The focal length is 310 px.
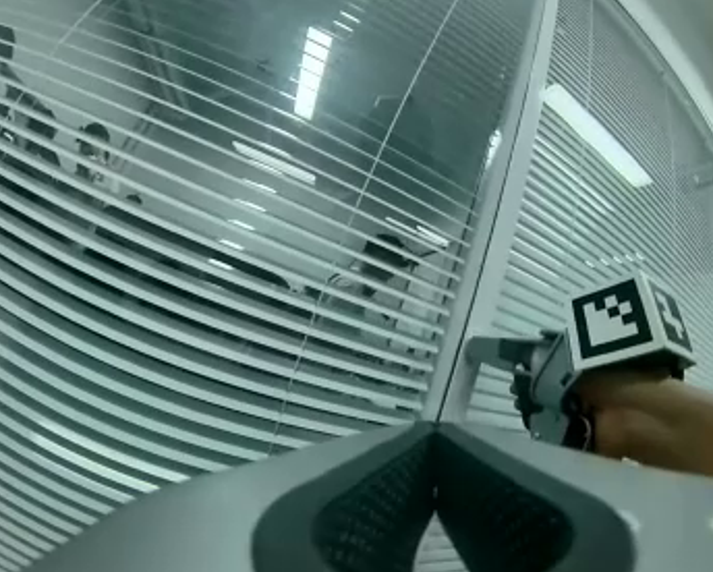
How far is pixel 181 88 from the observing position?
0.30 m

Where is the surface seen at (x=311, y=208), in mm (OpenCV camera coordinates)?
(-48, -81, 329)

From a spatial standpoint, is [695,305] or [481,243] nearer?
[481,243]

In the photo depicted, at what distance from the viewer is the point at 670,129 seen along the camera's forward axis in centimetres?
57.8

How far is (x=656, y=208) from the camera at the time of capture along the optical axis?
0.51m

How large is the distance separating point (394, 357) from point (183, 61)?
41.6 cm

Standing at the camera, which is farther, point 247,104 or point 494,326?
point 494,326

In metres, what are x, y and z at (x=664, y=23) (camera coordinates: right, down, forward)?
(1.198, -1.129, 0.640)

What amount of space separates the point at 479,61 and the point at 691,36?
179.3cm

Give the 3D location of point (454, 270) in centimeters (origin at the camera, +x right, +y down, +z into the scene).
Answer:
(12.1, -1.9, 37.3)

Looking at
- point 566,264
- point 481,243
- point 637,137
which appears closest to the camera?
point 481,243

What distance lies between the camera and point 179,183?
30.1 centimetres

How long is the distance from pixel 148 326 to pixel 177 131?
0.630 ft

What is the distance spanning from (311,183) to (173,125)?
162 mm

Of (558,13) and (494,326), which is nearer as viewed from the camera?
(494,326)

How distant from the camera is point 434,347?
35.7 cm

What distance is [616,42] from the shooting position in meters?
0.54

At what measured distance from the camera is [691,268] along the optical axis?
54.2 cm

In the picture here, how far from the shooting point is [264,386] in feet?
1.02

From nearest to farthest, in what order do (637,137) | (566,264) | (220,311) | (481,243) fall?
1. (220,311)
2. (481,243)
3. (566,264)
4. (637,137)

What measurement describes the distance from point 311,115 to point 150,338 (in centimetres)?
28.6

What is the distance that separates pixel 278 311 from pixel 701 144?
1504 mm

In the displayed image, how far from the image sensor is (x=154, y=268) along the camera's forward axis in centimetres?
29.1
